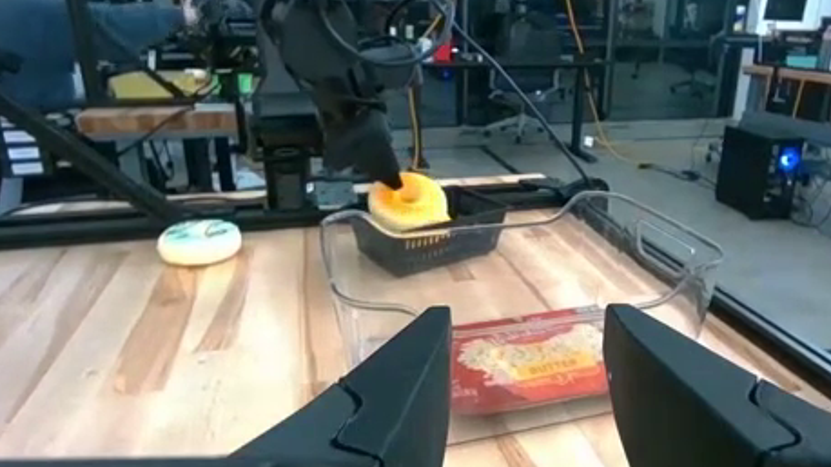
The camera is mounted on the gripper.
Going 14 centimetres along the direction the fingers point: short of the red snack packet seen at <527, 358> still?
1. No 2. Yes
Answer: 2.
